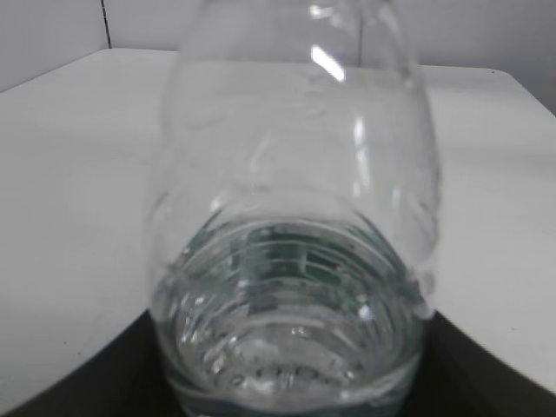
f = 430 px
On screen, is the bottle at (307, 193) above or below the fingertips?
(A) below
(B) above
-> B
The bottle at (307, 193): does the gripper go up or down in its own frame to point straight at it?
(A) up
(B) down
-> B
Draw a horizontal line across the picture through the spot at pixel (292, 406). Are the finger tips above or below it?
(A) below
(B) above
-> B
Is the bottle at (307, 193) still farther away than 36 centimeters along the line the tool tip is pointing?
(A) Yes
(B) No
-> B
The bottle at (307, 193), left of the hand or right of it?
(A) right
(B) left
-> A
